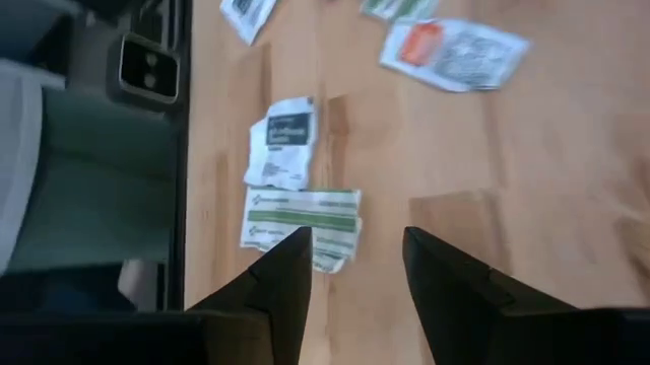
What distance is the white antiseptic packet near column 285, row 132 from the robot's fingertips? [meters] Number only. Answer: 0.112
